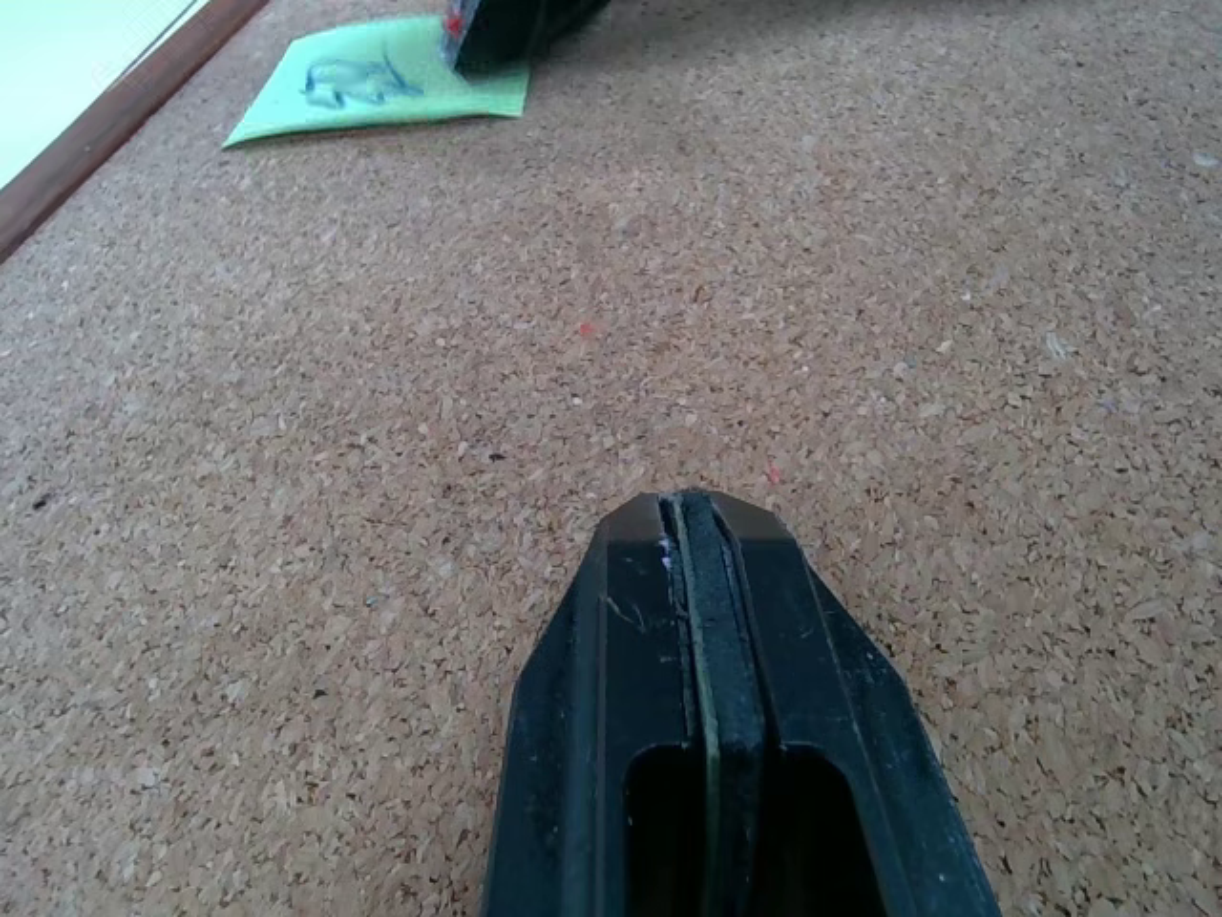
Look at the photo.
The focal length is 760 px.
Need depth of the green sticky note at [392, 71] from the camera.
19.8 centimeters
